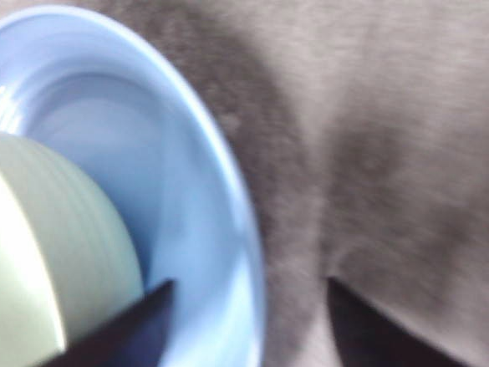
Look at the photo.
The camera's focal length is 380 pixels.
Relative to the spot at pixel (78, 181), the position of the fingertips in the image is lower.
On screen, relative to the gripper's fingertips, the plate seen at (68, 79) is higher.
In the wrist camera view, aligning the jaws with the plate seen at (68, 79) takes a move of 7.8 centimetres left and 6.1 centimetres up.
